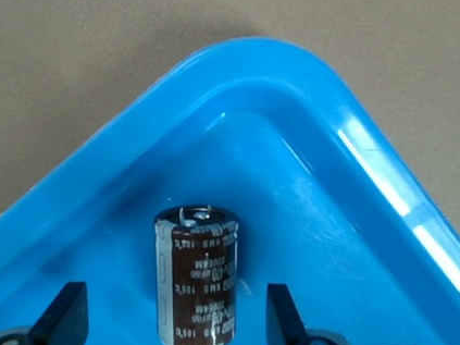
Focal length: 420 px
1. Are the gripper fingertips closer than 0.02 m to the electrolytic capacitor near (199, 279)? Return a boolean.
false
